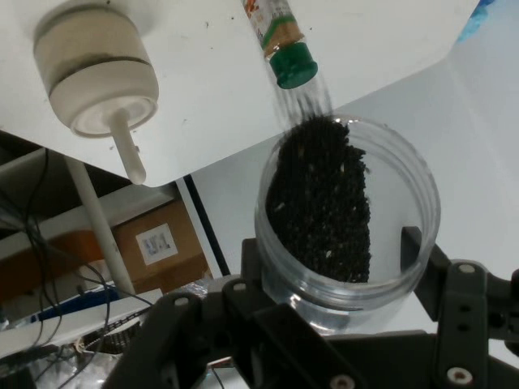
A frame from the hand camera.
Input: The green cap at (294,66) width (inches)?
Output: about 1.3 in
